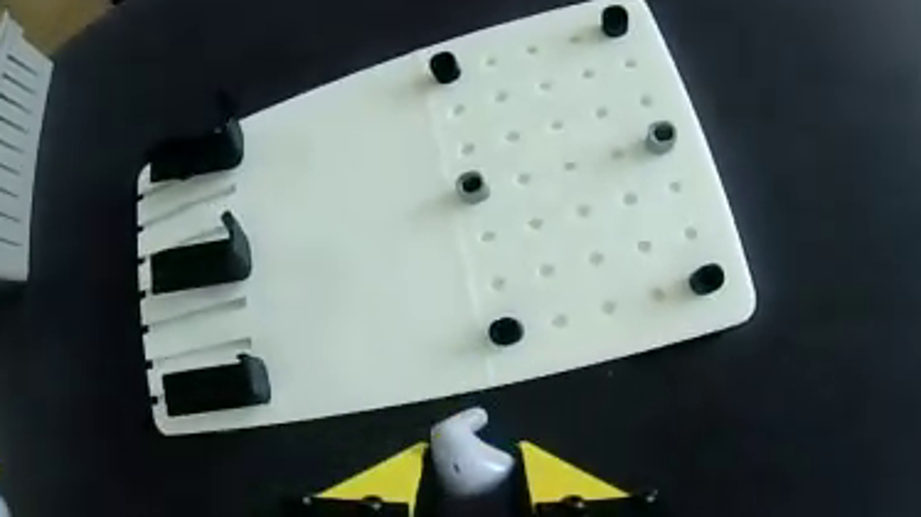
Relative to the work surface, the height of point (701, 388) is 0.0 cm.
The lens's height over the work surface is 21.2 cm.
